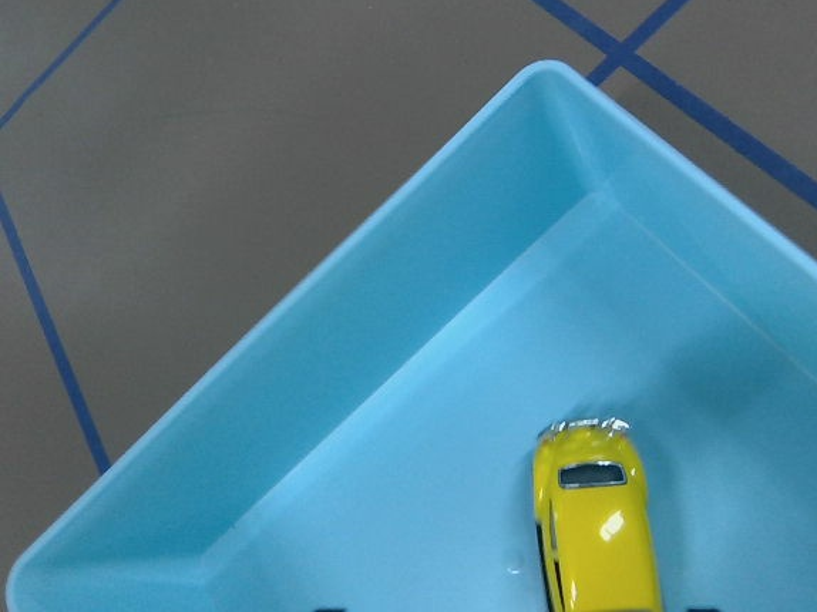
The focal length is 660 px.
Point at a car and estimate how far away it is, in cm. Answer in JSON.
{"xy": [599, 568], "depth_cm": 25.9}
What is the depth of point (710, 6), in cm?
34.1
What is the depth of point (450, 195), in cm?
27.2
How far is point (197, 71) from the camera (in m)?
0.480
